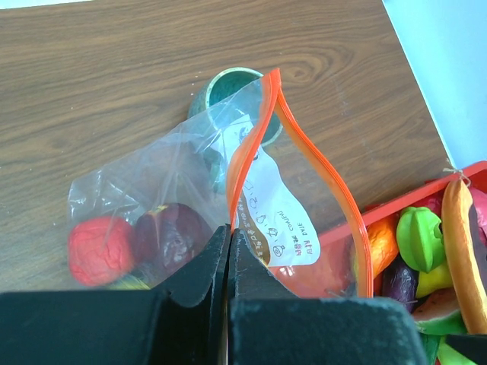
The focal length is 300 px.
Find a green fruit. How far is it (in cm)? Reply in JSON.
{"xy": [420, 237], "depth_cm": 37.2}
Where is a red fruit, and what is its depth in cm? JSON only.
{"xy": [100, 258], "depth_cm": 26.5}
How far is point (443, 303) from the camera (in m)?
0.403
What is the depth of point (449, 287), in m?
0.414
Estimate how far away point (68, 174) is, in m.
0.318
